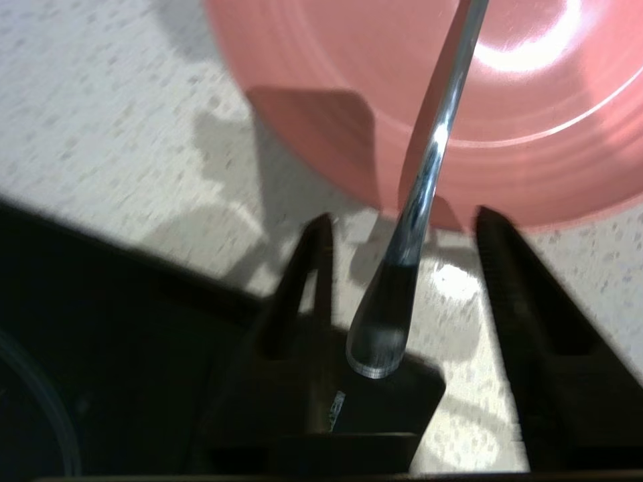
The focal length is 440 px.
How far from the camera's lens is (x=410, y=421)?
195 millimetres

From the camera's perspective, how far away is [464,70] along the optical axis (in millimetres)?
153

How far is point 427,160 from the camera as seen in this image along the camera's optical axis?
0.15 meters

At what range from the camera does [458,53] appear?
6.02 inches

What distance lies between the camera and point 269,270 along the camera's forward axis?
0.20 metres

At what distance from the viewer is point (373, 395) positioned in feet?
0.64

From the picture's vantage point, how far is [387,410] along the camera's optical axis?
196mm

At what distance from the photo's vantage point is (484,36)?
0.15 meters

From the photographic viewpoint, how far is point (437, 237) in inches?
7.09

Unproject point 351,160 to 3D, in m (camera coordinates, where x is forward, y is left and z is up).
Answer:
(0.163, -0.011, 0.030)
